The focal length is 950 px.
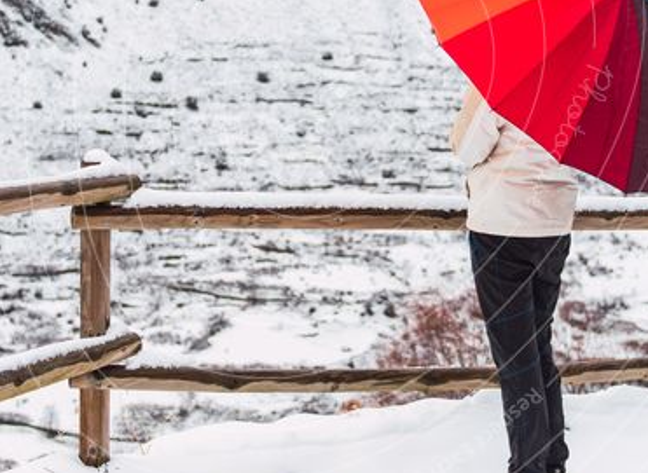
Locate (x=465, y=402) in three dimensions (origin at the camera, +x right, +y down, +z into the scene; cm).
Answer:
(64, 75, 443)

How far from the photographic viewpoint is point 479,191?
124 inches

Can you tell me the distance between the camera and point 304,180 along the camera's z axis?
1013 inches

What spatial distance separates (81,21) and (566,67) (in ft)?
114

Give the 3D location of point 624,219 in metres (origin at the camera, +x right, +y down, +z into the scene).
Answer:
(1.30, -0.08, 4.13)

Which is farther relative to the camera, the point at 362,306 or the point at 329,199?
the point at 362,306

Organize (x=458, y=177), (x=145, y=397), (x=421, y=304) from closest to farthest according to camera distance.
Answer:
(x=145, y=397), (x=421, y=304), (x=458, y=177)

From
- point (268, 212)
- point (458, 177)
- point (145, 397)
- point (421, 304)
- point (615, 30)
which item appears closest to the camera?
point (615, 30)

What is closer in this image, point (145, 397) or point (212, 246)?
point (145, 397)

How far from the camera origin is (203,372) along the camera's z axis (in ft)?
13.0

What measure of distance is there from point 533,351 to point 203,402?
40.6ft

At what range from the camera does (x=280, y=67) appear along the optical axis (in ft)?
109

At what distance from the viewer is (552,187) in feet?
10.1

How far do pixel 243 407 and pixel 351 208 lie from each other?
11757mm

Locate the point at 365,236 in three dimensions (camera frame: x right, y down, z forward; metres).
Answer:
(0.99, -0.01, 22.65)

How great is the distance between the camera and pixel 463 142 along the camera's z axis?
10.2 feet

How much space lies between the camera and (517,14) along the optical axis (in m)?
2.76

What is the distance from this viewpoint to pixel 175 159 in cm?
2765

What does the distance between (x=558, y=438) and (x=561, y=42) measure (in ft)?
5.21

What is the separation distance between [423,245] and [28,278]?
8.87 m

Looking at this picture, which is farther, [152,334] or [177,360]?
[152,334]

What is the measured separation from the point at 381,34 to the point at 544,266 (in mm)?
32044

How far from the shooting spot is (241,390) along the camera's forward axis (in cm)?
408
